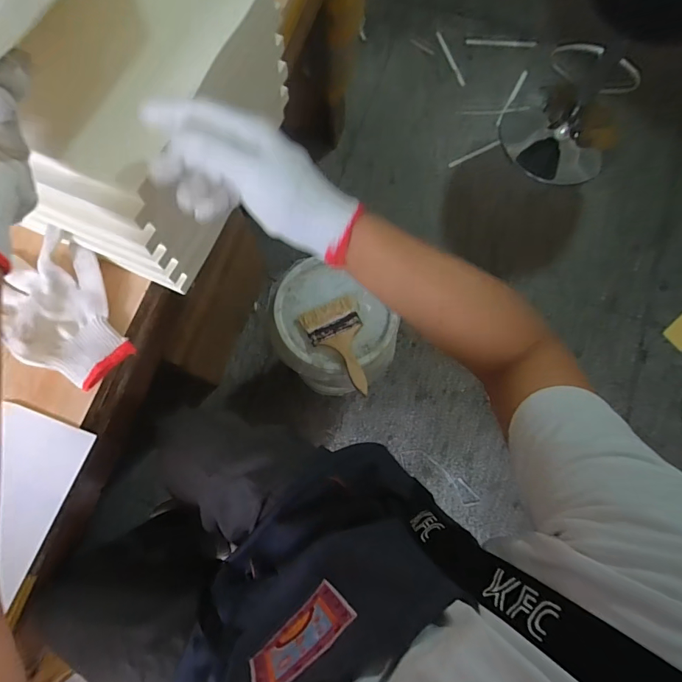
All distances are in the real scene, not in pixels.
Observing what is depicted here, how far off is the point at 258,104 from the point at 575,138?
4.315ft

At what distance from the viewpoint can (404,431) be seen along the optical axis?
123.9cm

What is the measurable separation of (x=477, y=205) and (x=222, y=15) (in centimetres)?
118.8

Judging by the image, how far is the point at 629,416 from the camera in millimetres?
1320

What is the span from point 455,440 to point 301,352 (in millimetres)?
637

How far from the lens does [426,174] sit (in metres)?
1.407

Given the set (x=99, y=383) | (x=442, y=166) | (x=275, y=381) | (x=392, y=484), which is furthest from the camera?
(x=442, y=166)

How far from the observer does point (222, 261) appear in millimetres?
987

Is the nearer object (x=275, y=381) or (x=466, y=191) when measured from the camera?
(x=275, y=381)

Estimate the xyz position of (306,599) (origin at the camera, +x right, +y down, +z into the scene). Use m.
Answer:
(-0.029, 0.216, 0.356)

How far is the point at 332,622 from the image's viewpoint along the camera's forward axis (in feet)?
0.983

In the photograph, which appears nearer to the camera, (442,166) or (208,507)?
(208,507)

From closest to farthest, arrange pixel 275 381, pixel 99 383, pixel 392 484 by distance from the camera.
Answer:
pixel 99 383 < pixel 392 484 < pixel 275 381

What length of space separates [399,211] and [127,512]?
1.235m

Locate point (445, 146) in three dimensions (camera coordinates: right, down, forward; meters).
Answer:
(0.366, -0.677, 1.478)

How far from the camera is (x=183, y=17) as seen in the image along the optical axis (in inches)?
14.44

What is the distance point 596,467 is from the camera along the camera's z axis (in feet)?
0.831

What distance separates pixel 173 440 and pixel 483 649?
18.54 inches

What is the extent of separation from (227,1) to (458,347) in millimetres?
363

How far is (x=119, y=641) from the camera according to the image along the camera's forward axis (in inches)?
20.47

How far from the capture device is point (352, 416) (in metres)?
1.240

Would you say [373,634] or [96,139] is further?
[96,139]

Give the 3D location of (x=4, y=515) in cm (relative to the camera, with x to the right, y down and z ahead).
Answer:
(-32.4, 16.9, 40.9)
